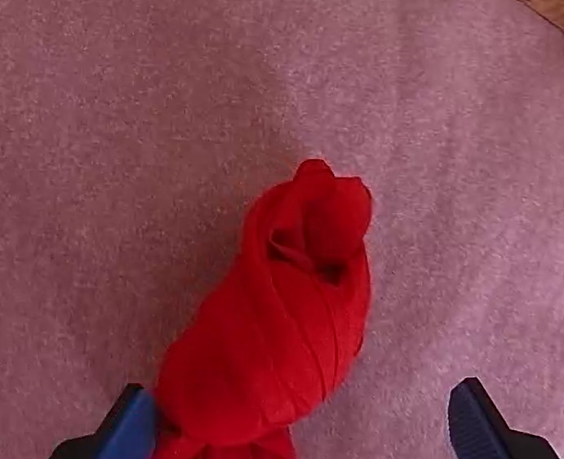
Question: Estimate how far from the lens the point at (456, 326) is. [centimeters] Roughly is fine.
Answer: The point at (456, 326) sits about 16 centimeters away.

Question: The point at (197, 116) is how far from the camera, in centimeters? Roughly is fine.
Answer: About 15 centimeters.

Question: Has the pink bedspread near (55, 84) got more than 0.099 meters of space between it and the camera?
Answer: yes

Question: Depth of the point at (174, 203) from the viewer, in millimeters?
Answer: It's roughly 147 millimeters from the lens.

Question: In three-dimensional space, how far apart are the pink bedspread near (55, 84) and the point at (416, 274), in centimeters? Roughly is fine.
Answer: roughly 13 centimeters

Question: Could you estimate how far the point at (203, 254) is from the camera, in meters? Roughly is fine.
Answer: Depth: 0.15 meters.

